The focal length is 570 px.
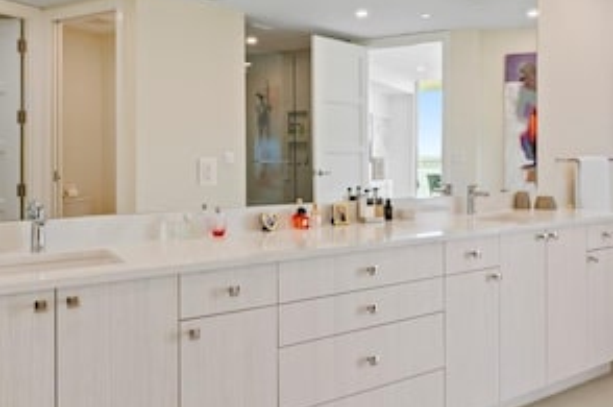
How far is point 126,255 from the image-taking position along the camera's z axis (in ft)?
6.51

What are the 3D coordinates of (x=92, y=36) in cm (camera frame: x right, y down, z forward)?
(-82, -64, 215)

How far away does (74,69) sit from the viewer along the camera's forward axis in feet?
6.97

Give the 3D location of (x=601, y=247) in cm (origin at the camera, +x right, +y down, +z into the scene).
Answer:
(165, 23, 320)

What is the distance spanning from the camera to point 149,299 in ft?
5.81

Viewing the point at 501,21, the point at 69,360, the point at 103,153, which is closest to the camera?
the point at 69,360

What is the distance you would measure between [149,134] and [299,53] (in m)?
0.84

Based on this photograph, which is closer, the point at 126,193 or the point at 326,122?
the point at 126,193

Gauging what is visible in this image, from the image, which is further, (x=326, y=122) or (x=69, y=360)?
(x=326, y=122)

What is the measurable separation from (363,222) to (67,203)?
1.39 m

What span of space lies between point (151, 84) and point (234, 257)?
834 millimetres

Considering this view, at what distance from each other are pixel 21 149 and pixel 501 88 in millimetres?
2637

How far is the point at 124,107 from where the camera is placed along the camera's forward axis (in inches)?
86.7

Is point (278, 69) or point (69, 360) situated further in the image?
point (278, 69)

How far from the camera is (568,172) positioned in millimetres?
3752

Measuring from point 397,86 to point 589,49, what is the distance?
5.46 ft

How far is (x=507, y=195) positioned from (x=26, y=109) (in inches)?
108

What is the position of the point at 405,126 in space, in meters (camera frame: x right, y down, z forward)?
(0.54, -0.43, 3.11)

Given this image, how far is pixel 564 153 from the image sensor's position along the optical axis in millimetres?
3728

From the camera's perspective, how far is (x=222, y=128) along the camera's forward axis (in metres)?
2.45

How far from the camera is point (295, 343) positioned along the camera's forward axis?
2069 millimetres

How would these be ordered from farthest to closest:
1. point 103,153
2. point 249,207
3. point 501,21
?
1. point 501,21
2. point 249,207
3. point 103,153

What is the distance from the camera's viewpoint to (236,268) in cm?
193
